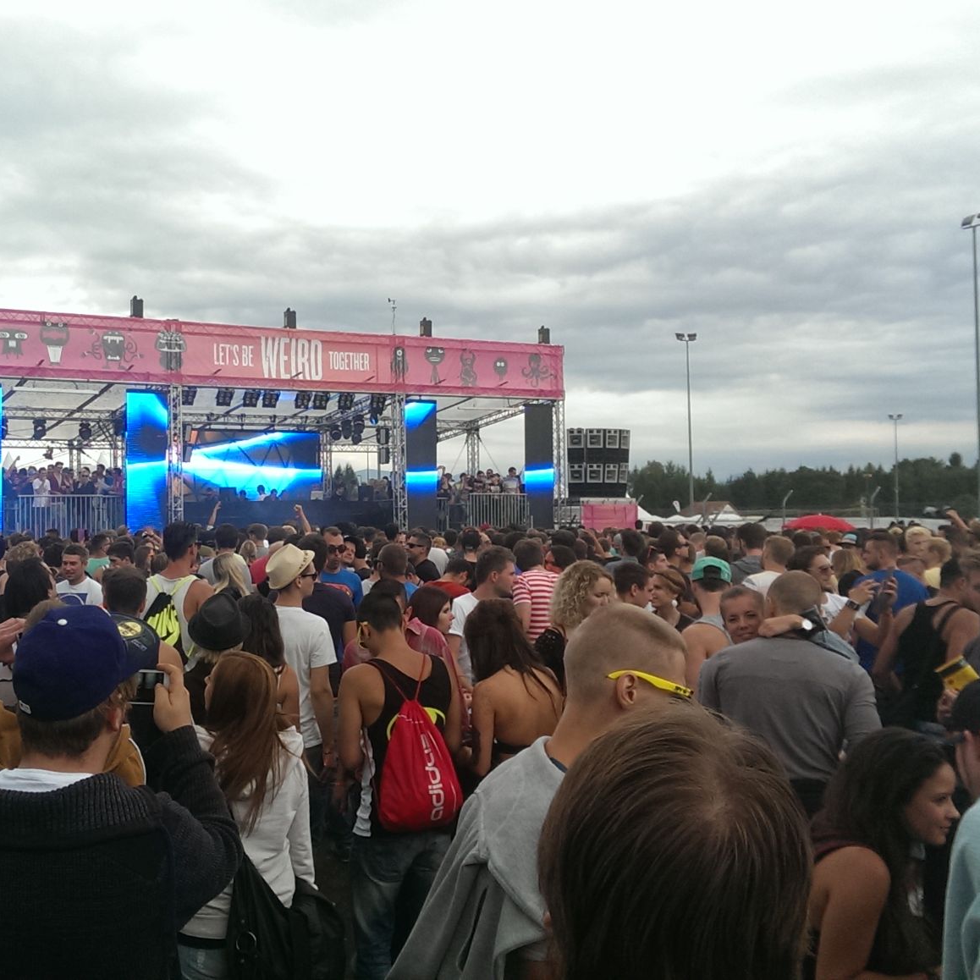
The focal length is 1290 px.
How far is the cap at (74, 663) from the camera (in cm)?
219.8
